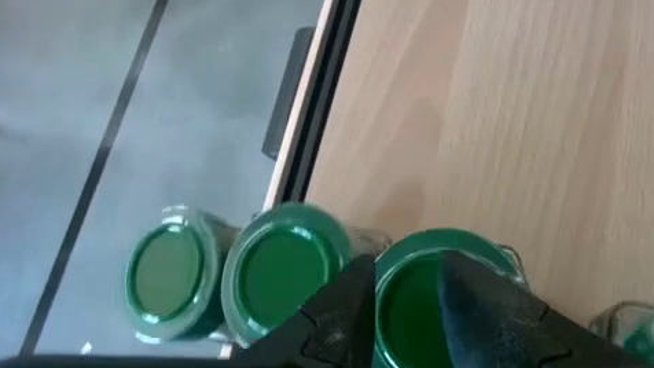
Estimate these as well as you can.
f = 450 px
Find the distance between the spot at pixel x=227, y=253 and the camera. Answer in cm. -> 13.6
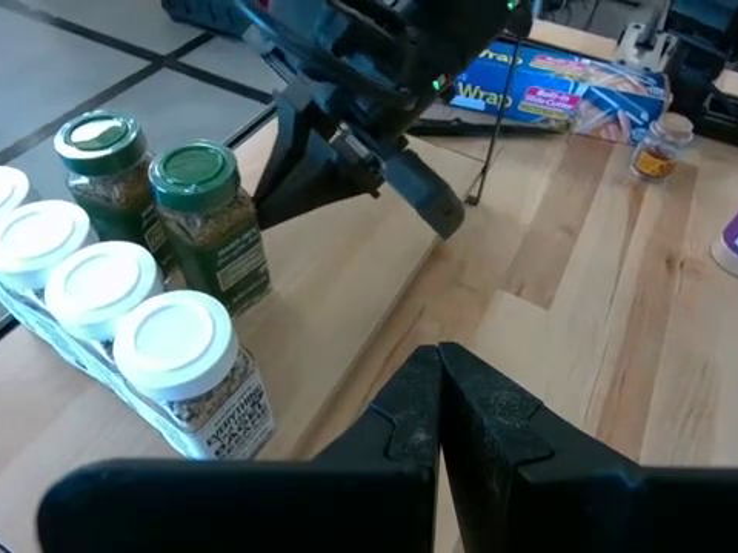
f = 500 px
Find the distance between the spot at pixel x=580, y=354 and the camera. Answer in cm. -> 36.7
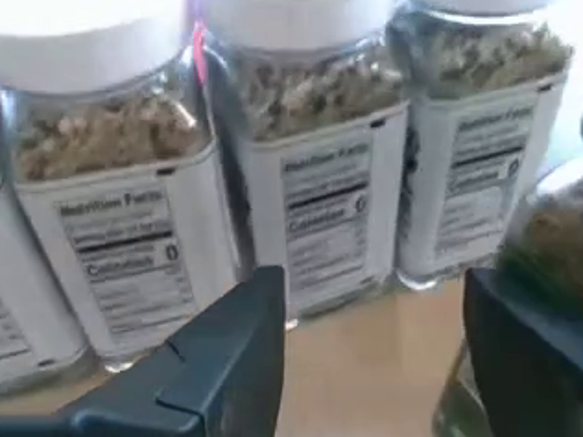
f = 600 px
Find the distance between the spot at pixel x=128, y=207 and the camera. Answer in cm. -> 13.2
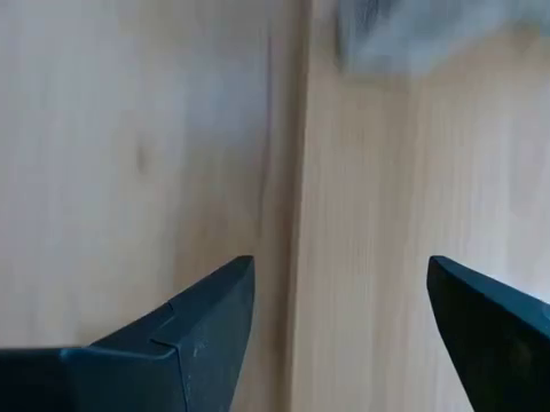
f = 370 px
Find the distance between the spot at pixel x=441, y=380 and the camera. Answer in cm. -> 18.6
